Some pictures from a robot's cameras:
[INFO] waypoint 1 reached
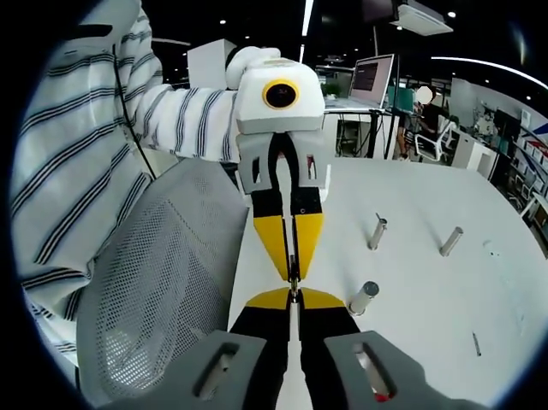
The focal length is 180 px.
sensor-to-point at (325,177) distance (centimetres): 14
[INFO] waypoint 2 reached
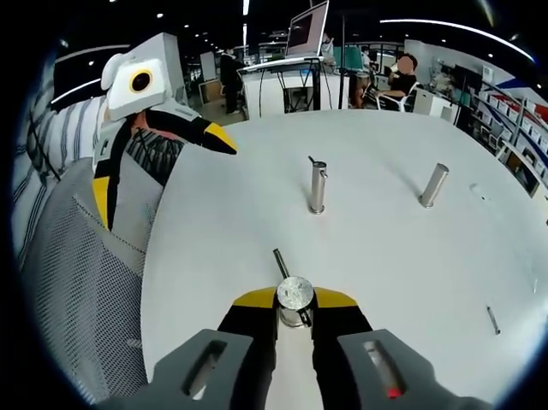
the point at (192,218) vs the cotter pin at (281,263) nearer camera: cotter pin at (281,263)
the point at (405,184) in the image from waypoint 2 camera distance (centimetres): 24
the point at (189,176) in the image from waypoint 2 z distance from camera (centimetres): 29
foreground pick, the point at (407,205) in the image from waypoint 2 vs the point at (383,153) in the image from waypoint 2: point at (407,205) in the image from waypoint 2
